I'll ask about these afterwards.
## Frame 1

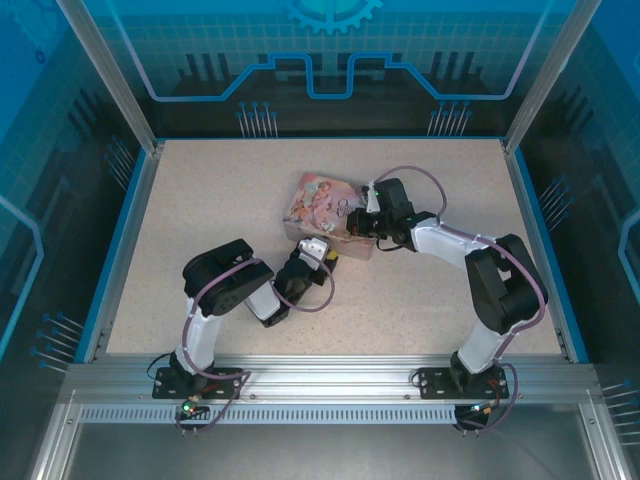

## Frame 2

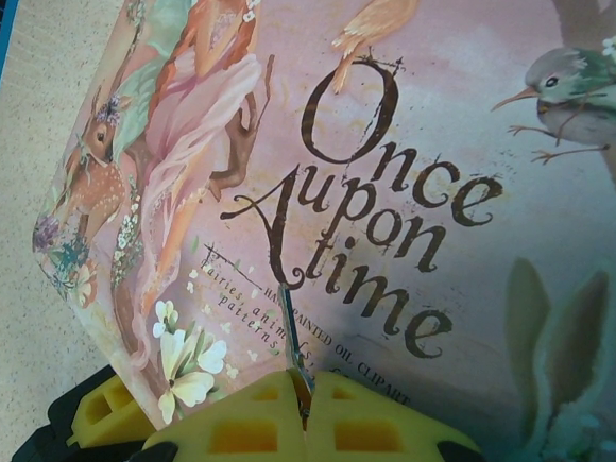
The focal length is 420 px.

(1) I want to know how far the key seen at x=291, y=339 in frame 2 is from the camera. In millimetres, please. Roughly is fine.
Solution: Approx. 100 millimetres.
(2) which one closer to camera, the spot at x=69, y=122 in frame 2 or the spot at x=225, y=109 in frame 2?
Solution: The spot at x=225, y=109 in frame 2.
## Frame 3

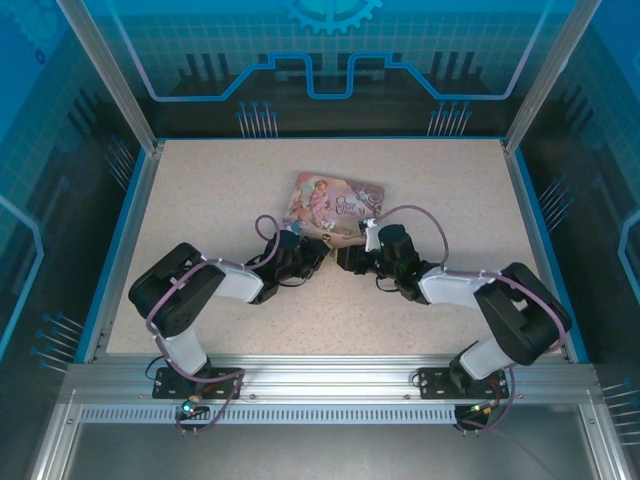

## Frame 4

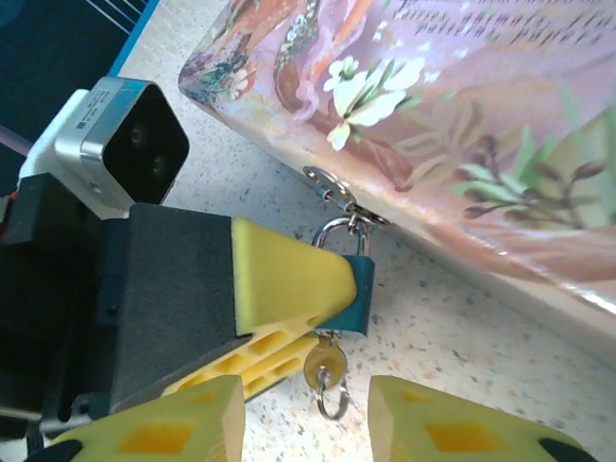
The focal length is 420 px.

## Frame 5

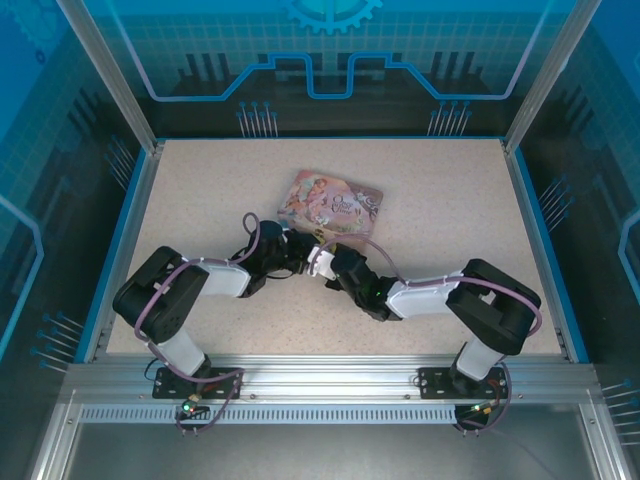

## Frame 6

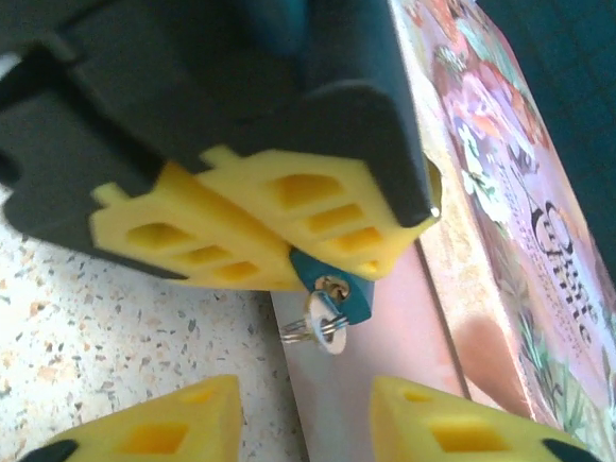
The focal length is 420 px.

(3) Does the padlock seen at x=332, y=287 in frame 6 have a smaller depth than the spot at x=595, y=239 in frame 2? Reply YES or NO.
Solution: NO.
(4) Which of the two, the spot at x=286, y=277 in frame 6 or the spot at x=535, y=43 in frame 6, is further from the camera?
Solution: The spot at x=535, y=43 in frame 6.
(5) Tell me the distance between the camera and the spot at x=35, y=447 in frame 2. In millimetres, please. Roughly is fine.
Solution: Approx. 159 millimetres.
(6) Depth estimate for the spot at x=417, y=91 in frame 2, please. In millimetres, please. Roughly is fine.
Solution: Approx. 92 millimetres.
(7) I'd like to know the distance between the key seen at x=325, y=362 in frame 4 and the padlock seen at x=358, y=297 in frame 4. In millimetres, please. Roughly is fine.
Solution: Approx. 22 millimetres.
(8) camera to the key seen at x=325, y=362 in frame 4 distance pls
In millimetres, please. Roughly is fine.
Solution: Approx. 124 millimetres.
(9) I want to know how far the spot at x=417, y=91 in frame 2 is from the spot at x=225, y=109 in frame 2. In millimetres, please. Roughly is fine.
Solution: Approx. 61 millimetres.
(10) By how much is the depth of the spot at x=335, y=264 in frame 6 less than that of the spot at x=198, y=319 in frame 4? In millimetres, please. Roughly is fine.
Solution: 21 millimetres.
